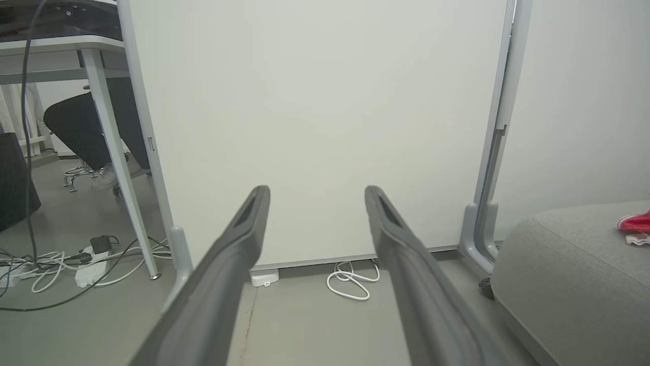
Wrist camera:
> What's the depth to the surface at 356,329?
Approximately 678 millimetres.
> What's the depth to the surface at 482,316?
Approximately 686 millimetres.
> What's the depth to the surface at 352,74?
Approximately 663 millimetres.
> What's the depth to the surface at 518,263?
Approximately 552 millimetres.
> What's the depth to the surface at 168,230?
Approximately 741 millimetres.
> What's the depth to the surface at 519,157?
Approximately 808 millimetres.
